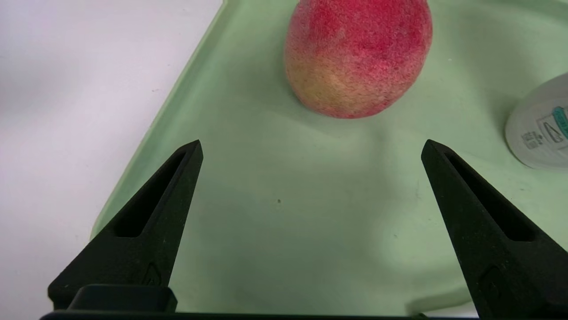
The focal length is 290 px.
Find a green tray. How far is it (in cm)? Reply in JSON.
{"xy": [316, 239], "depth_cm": 16.4}
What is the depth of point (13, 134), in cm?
19.5
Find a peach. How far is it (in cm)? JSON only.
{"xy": [360, 40], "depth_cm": 11.6}
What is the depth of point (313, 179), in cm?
17.1
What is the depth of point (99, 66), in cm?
20.3
